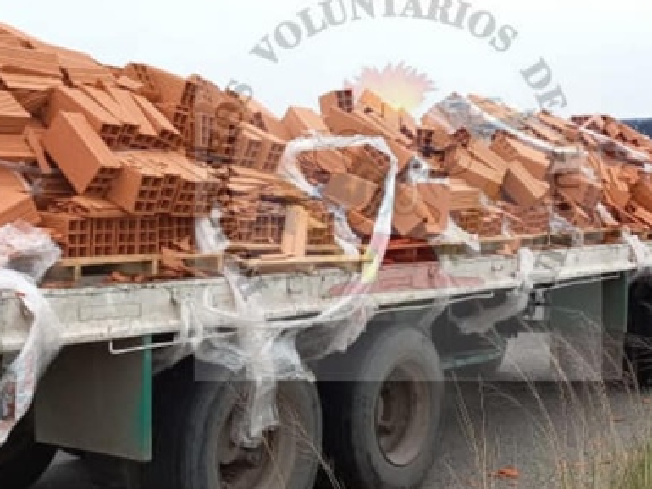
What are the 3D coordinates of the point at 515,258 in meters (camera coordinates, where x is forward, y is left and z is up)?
(6.75, -1.22, -0.09)

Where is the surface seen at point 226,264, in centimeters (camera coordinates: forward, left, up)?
(470, 44, -9)

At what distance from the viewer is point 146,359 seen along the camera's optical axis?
13.6ft

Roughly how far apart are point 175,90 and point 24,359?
7.05ft

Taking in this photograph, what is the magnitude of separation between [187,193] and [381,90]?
13.2 ft

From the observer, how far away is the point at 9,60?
15.7 ft

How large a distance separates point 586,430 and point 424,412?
95cm

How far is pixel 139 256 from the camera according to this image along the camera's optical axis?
445 cm

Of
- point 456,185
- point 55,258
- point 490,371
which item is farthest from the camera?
point 490,371

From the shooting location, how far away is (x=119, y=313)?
4.05 metres

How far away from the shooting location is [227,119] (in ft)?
18.5

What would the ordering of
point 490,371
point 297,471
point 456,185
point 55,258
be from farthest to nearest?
point 490,371 > point 456,185 > point 297,471 > point 55,258

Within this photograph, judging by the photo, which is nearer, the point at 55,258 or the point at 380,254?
the point at 55,258

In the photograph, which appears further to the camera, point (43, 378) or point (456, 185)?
point (456, 185)

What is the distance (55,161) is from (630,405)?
5563mm

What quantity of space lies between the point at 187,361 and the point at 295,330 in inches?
21.1

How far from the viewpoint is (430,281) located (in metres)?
5.84

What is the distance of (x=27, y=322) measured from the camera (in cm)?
371

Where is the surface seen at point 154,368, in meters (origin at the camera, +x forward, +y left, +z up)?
(4.35, 0.69, -0.50)

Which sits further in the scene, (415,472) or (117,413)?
(415,472)

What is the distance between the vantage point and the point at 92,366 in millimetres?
4231

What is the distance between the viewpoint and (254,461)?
4977mm

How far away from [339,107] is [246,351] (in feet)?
8.83
